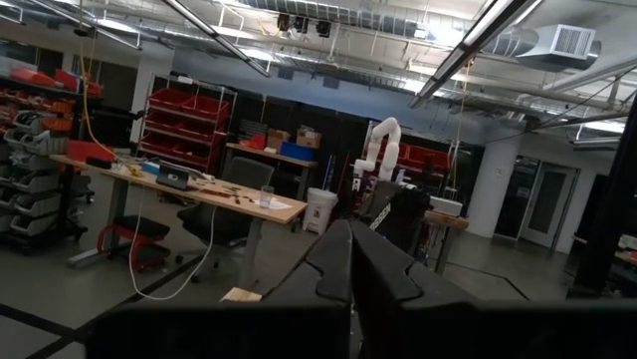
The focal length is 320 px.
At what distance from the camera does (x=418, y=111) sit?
5.370 meters

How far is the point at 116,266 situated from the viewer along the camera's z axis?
2.696 meters

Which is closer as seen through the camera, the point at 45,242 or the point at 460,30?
the point at 45,242

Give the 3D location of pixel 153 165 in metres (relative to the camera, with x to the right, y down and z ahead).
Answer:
(-1.368, -0.141, 2.628)

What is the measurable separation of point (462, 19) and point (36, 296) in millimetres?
4362

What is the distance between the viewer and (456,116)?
5.367 m

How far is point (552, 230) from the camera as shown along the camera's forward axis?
5.692 m

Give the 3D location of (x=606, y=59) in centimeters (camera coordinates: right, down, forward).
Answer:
(313.8, -134.8, 350.4)

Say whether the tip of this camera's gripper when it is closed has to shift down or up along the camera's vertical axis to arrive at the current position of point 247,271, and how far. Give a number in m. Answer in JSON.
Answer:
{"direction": "down", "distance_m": 0.686}

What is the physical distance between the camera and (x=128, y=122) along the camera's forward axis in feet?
10.366

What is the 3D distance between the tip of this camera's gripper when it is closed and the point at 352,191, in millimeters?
2521

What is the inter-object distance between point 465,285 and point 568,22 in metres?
3.066

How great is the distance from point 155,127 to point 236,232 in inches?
143.81

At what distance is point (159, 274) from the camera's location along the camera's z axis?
8.824 ft

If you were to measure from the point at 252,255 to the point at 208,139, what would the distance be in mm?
3304

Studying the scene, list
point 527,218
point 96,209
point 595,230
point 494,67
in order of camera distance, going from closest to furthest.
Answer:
1. point 595,230
2. point 96,209
3. point 494,67
4. point 527,218

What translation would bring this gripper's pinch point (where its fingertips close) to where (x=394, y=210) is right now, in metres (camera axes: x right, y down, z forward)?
(0.144, 0.040, 0.562)

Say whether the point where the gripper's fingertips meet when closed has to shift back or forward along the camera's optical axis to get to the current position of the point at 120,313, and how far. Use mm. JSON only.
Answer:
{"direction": "back", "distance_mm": 75}

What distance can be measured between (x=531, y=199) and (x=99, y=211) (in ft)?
21.907

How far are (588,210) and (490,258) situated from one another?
2.165m

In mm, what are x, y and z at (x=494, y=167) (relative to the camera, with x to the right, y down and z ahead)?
(3059, -270, 5657)

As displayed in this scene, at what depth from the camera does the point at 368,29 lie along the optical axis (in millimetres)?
3723

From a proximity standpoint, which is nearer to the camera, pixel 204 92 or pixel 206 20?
pixel 206 20

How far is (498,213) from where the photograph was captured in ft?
18.545

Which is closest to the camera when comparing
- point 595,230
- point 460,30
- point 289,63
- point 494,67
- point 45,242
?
point 595,230

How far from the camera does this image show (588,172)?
5.534 m

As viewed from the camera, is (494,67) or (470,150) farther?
(470,150)
